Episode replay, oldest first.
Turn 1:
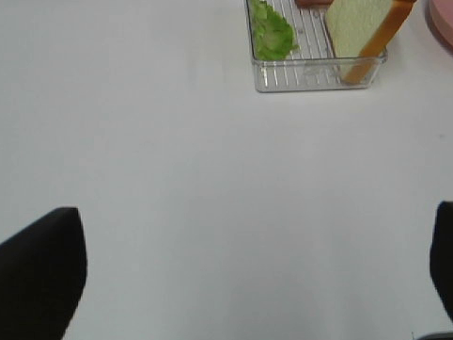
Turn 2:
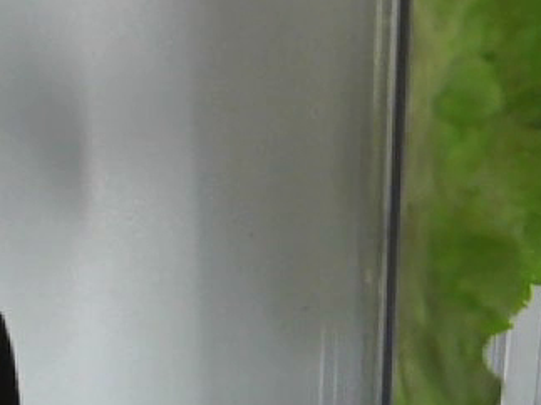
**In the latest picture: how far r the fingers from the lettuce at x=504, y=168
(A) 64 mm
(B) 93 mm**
A

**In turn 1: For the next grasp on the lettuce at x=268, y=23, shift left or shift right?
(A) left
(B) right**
B

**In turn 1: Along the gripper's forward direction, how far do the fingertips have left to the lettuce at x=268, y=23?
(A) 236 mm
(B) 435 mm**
B

